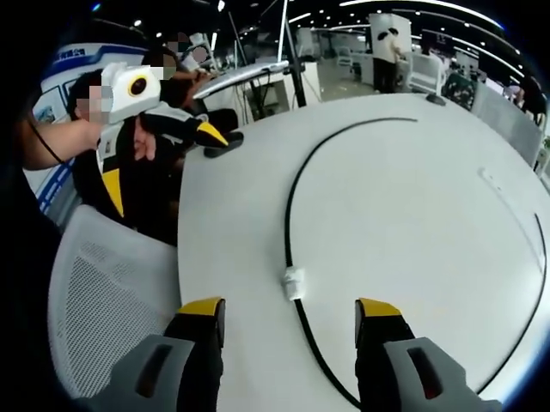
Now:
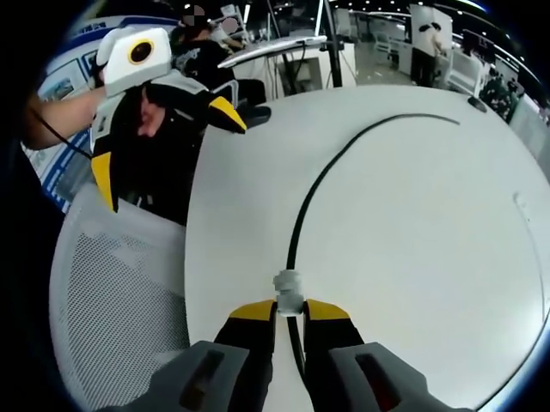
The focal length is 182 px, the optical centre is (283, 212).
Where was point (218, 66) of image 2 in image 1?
[193, 97]
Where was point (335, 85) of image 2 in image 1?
[300, 105]
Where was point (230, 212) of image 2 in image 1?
[217, 223]
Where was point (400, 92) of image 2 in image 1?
[361, 101]
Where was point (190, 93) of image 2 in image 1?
[180, 121]
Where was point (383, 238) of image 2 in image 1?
[356, 224]
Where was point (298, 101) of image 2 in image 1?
[267, 124]
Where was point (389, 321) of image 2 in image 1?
[378, 293]
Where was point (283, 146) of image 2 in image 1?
[258, 163]
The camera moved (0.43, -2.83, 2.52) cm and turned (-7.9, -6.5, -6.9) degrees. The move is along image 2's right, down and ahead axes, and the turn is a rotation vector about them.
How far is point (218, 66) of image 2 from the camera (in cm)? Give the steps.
In image 1: (193, 97)
Lens distortion: too large to triangulate
Depth by eye: about 29.3 cm
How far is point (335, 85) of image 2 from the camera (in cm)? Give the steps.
In image 1: (300, 105)
Lens distortion: too large to triangulate
Depth by eye: about 49.4 cm
